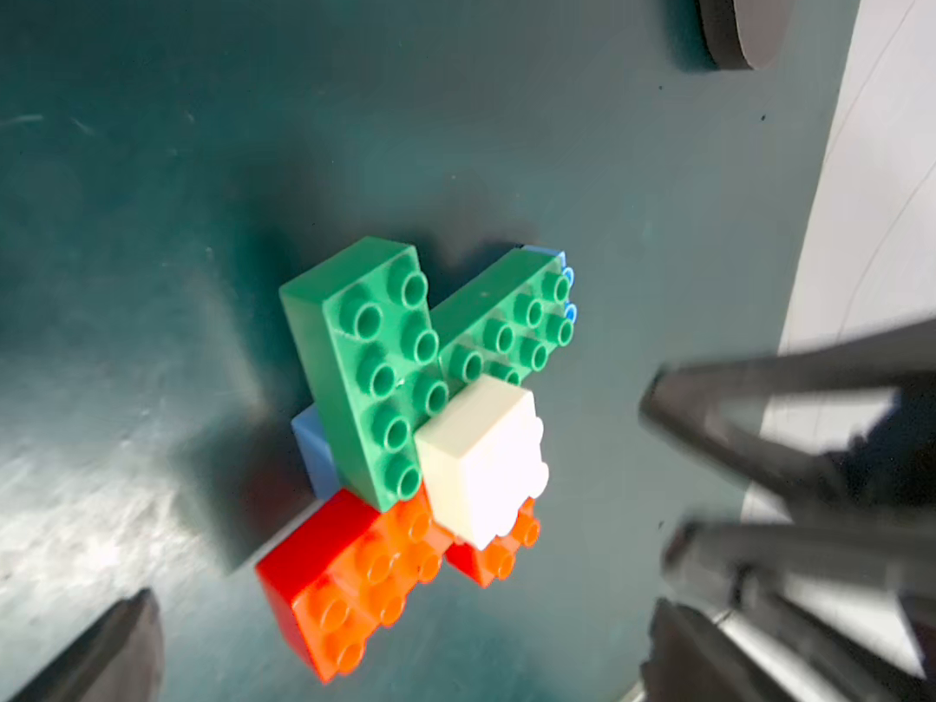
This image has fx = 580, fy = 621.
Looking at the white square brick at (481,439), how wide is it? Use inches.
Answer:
1.5 in.
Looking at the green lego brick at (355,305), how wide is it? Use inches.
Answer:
1.3 in.
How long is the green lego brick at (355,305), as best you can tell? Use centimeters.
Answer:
6.2 cm.
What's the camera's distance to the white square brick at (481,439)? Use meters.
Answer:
0.149 m.
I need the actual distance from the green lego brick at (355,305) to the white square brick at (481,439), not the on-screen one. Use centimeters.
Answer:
4.8 cm.
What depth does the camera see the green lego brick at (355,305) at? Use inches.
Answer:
5.1 in.
